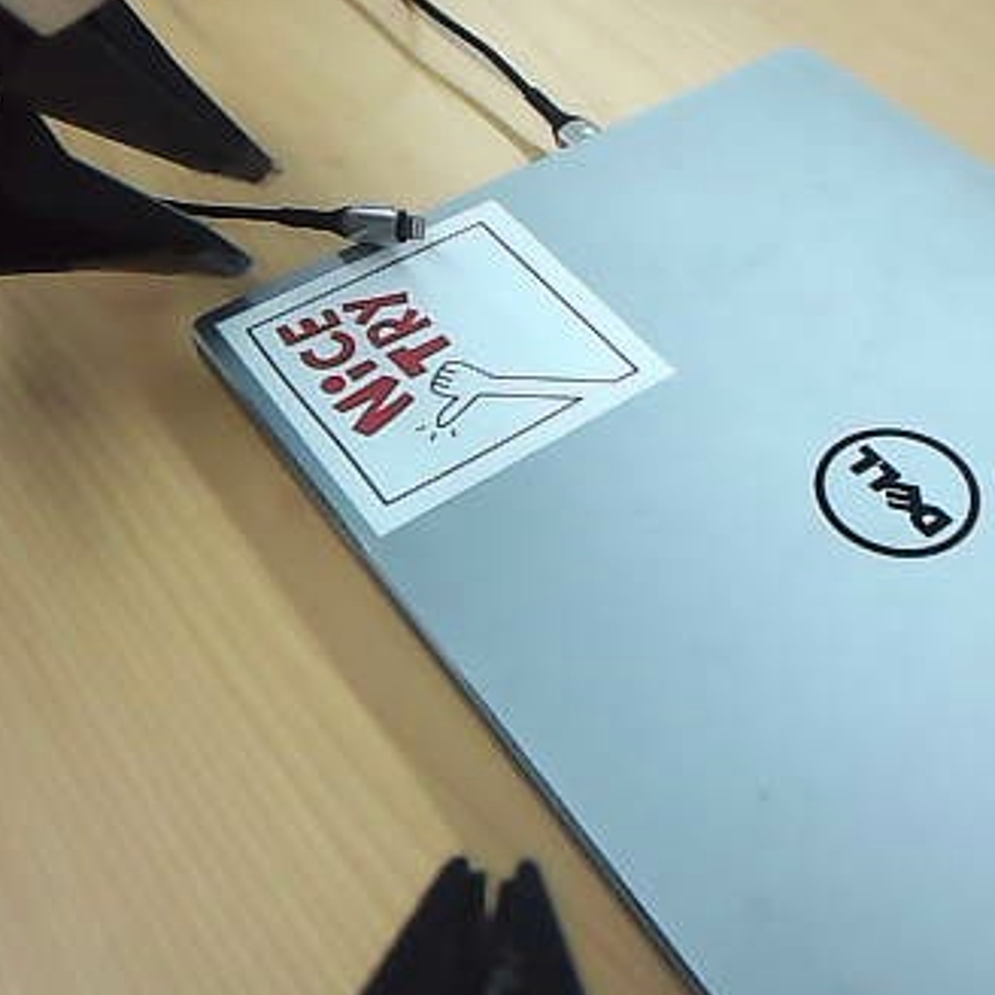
width of the red-and-white sticker seen at (438, 359):
89 mm.
